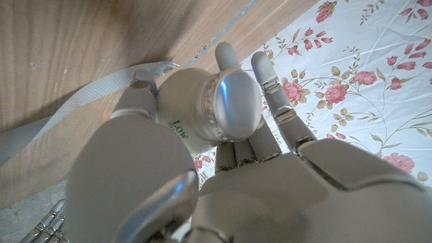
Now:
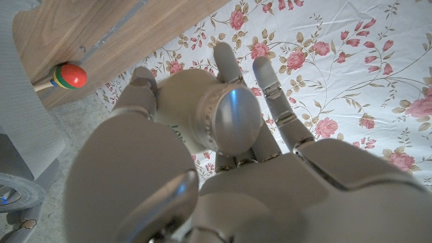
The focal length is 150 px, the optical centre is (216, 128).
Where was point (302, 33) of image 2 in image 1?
[337, 66]
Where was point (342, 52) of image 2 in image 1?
[395, 78]
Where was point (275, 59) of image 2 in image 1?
[310, 96]
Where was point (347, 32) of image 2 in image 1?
[396, 57]
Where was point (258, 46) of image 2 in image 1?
[289, 85]
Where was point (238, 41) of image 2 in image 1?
hidden
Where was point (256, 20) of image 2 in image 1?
[282, 63]
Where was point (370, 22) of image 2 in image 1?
[423, 43]
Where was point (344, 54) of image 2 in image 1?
[398, 79]
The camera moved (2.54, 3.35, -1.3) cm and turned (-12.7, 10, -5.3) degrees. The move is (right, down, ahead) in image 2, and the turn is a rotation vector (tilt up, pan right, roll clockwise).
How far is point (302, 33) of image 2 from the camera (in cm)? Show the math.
In image 1: (337, 66)
Lens distortion: small, but non-square pixels can throw off triangulation
Depth by eye ≈ 41.3 cm
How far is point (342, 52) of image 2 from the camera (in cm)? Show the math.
In image 1: (395, 78)
Lens distortion: small, but non-square pixels can throw off triangulation
Depth by eye ≈ 39.6 cm
